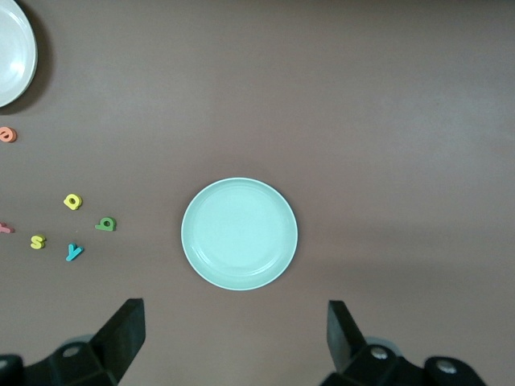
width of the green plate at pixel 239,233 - 20.0 cm
